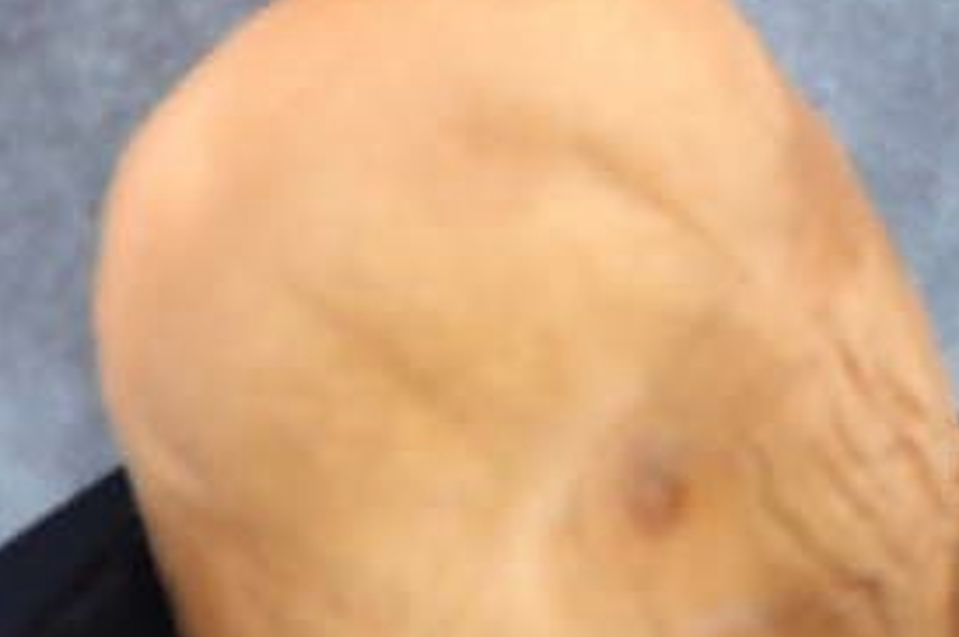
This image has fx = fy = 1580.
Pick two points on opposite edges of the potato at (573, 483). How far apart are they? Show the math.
True size ≈ 5.1 cm
Endpoints: (177, 605), (943, 370)
Apparent size = √((943 − 177)² + (605 − 370)²) = 801 px
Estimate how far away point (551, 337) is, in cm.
9.1
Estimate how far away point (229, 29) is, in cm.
13.9
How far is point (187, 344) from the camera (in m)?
0.09
